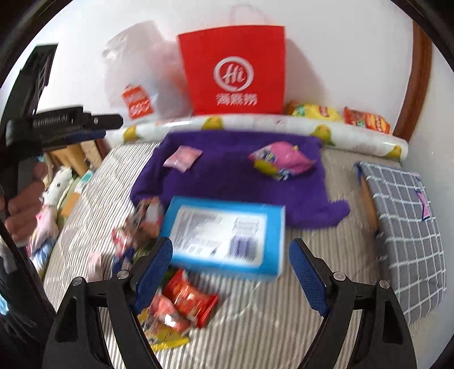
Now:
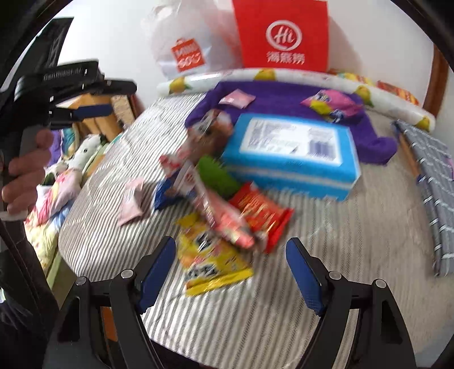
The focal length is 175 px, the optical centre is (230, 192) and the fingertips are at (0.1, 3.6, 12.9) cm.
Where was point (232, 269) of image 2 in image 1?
[172, 339]
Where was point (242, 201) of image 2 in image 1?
[175, 289]
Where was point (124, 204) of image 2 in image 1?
[90, 276]
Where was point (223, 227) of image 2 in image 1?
[159, 313]
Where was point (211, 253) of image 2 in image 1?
[151, 332]
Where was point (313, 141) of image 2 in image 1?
[236, 237]
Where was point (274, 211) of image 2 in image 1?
[201, 299]
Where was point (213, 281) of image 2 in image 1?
[160, 345]
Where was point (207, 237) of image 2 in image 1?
[147, 323]
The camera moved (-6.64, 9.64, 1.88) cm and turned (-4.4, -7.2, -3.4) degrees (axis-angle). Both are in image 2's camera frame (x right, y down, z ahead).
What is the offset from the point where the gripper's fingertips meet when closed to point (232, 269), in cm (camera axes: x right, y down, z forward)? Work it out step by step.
In image 1: (172, 339)
Lens distortion: too large to triangulate
Depth by eye ~ 15.8 cm
Right of the camera ~ 0.2 cm
Down from the camera ~ 7.5 cm
Offset = (right, down, depth) - fingertips = (0.2, 7.5, 15.8) - (0.1, 3.6, 12.9) = (0.1, 3.9, 2.9) cm
Would the fingertips close on that exact spot? no
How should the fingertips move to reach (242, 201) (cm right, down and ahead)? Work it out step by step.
In image 1: (175, 289)
Lens distortion: too large to triangulate
Depth by eye ~ 19.3 cm
Right of the camera = (x - centre x) * depth / focal length = (242 - 230) * 19.3 / 175 = 1.3 cm
Down from the camera = (y - centre y) * depth / focal length = (201 - 192) * 19.3 / 175 = 1.0 cm
Offset = (right, down, depth) - fingertips = (1.3, 1.0, 19.3) - (0.1, 3.6, 12.9) = (1.2, -2.6, 6.4) cm
Would the fingertips close on that exact spot? no
